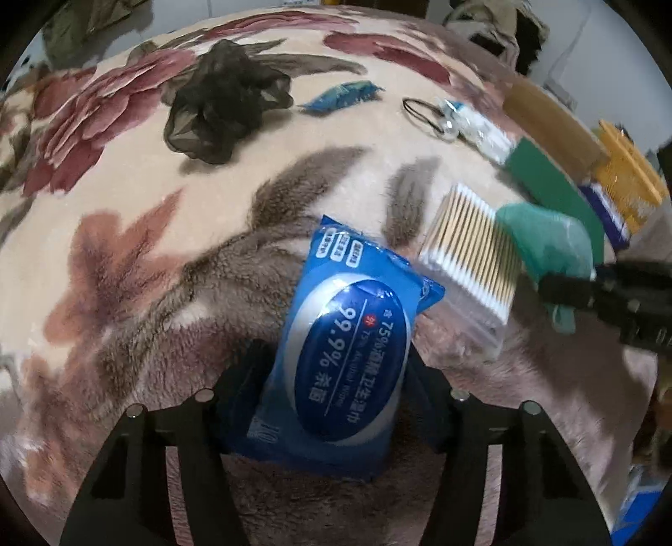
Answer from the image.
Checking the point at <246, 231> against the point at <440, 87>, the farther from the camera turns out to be the point at <440, 87>.
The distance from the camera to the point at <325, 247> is 11.2 cm.
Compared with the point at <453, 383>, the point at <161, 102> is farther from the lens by 11.6 cm.
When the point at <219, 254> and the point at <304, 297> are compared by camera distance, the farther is the point at <219, 254>.
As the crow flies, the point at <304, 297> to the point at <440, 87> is 32.4 cm.
